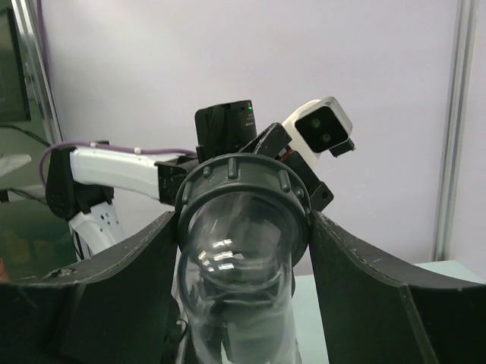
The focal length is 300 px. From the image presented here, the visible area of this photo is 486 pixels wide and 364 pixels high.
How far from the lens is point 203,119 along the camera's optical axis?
1.182 feet

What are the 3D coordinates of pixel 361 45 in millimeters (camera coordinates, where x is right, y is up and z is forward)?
(287, 344, 731)

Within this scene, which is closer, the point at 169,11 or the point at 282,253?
the point at 282,253

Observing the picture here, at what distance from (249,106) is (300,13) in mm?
482

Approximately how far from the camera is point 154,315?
105 millimetres

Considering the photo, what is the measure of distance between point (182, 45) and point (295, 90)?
0.984 feet

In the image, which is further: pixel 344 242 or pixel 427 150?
pixel 427 150

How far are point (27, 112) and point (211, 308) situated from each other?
73.8cm

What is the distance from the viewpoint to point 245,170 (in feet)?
0.449

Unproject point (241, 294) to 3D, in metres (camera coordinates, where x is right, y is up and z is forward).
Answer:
(-0.002, -0.047, 0.125)

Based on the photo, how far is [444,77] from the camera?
2.491 ft

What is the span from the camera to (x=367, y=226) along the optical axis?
858 millimetres

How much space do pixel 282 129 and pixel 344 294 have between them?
0.196m

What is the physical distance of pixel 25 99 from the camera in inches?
25.52

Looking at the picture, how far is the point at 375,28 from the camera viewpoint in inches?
28.39

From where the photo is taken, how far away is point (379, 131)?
0.789m

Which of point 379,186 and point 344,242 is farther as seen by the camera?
point 379,186
